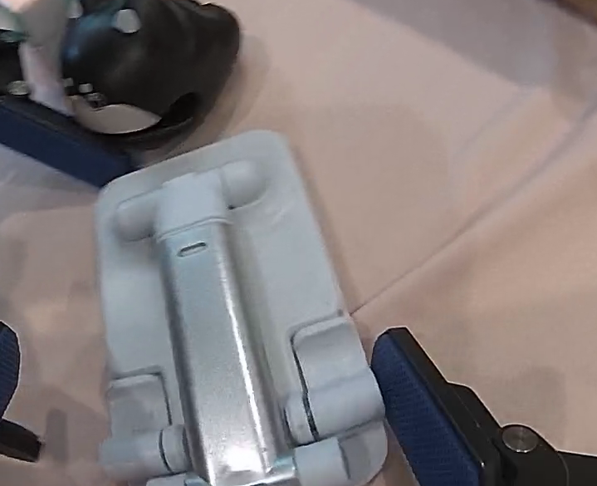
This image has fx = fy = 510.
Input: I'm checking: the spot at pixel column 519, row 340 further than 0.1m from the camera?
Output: Yes.
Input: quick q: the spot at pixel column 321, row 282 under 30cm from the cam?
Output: Yes.
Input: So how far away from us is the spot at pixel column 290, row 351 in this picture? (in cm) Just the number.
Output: 13.8
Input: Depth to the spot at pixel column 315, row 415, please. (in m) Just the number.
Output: 0.123
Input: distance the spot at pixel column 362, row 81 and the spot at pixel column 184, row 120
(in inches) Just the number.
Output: 2.7
